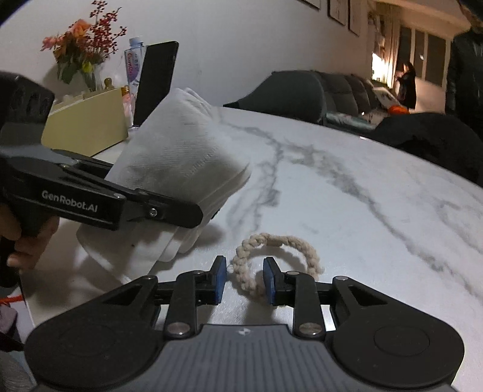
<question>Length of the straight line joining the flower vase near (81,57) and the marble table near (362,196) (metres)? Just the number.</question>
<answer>0.784</answer>
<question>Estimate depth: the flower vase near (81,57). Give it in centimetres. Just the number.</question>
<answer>41.8</answer>
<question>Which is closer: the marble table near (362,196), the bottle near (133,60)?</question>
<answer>marble table</answer>
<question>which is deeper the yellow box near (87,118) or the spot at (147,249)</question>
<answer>yellow box near (87,118)</answer>
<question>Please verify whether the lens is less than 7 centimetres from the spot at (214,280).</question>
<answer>No</answer>
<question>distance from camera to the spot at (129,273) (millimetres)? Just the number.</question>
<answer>149</answer>
